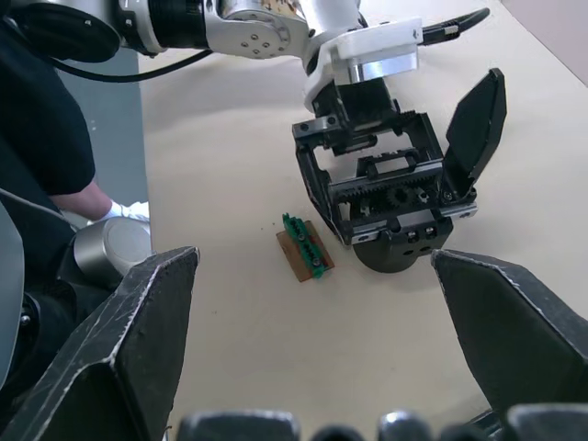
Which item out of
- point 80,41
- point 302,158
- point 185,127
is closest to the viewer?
point 302,158

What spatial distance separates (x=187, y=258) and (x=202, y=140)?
239mm

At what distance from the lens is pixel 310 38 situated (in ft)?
0.853

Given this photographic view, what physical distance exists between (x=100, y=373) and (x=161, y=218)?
0.778 ft

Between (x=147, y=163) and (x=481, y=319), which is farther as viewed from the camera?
(x=147, y=163)

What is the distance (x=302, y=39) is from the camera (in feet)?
0.870

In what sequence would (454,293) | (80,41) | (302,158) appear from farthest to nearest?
1. (80,41)
2. (302,158)
3. (454,293)

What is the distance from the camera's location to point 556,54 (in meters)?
0.328

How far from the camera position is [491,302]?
7.7cm

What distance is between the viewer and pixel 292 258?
0.249 meters

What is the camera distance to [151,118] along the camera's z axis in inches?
13.11

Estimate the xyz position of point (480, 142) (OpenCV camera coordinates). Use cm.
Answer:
(8.0, -3.3, 15.3)

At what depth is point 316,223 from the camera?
0.263m

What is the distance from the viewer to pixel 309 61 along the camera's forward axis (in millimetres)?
270

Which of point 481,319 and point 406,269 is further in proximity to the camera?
point 406,269

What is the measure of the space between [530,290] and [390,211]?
5.02 inches

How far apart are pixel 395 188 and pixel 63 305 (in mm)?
299

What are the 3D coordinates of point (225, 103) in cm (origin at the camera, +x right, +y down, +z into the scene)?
(-6.4, -10.8, 33.4)

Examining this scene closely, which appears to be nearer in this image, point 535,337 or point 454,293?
point 535,337

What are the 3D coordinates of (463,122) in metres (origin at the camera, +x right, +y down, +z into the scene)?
(0.076, -0.043, 0.160)

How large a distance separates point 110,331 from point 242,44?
0.265 metres

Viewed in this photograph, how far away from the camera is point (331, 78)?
215 millimetres

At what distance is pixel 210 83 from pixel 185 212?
0.471 feet
